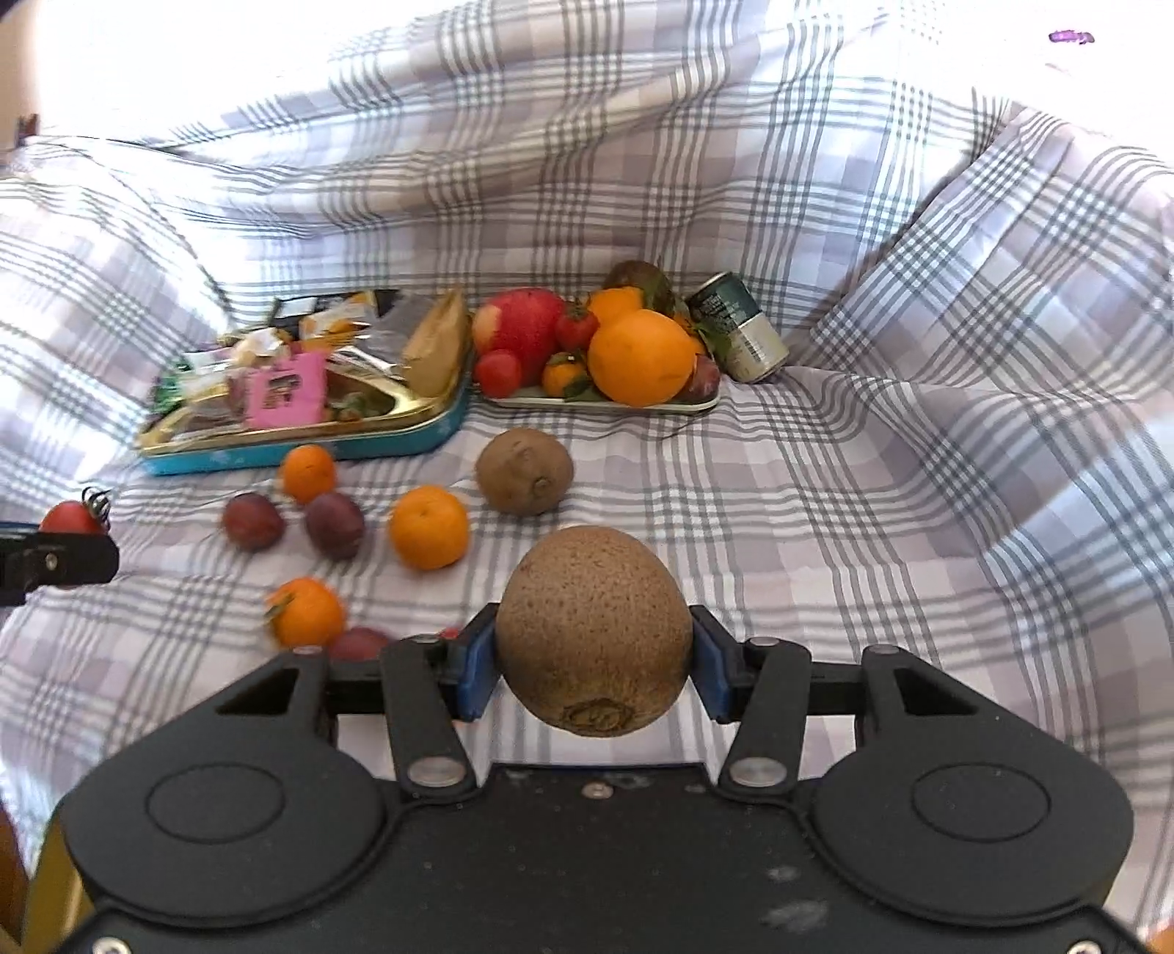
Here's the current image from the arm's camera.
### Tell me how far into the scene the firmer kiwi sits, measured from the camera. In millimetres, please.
~108 mm

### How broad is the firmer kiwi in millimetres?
~45 mm

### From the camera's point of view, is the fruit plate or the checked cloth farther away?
the fruit plate

